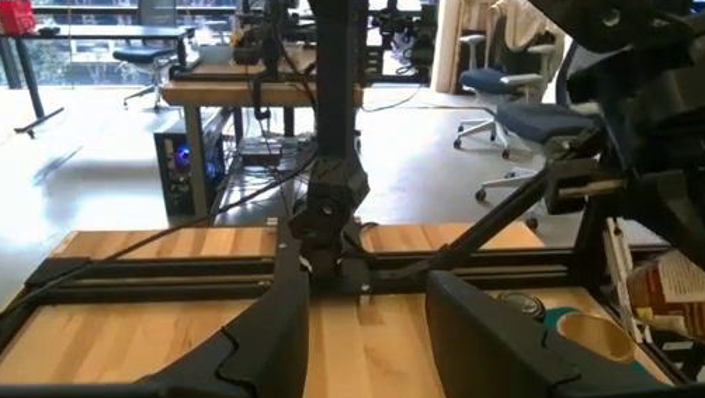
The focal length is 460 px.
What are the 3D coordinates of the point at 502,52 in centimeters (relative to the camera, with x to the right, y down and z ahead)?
(106.0, -103.7, 330.8)

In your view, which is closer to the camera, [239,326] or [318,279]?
[239,326]

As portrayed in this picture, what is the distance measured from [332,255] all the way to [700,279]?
363 mm

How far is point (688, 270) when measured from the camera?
33.2 centimetres

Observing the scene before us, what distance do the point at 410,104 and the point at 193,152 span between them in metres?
3.120

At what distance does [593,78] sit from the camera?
429 millimetres

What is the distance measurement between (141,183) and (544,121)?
2.423m

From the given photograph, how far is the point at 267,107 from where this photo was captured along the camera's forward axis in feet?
5.550

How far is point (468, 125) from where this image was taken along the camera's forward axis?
3.909 m

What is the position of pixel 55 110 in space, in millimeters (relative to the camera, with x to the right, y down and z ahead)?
(-2688, -801, 3996)

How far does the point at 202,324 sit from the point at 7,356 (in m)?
0.208

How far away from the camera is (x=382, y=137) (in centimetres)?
374.1

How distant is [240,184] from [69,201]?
3.606 feet

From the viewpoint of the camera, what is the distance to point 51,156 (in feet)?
10.548

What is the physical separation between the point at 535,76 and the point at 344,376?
2.976 meters

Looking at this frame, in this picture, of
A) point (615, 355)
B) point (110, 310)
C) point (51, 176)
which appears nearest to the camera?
point (615, 355)

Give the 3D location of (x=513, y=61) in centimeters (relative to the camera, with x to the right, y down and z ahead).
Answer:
(112.7, -96.6, 327.1)

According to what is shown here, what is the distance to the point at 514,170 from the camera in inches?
123.47

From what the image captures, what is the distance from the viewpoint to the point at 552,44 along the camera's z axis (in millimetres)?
3195

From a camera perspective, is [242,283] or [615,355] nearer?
[615,355]

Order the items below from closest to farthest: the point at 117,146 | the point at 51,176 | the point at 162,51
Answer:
1. the point at 51,176
2. the point at 117,146
3. the point at 162,51

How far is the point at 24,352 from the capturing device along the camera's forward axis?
1.573 feet

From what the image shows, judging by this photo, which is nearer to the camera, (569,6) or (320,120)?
(569,6)
